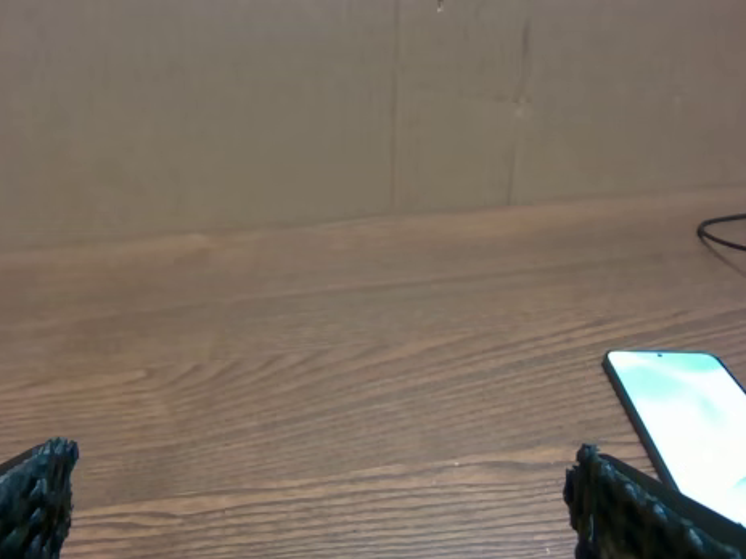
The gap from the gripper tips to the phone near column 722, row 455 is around 0.301 metres.
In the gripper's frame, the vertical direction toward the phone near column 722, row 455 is down.
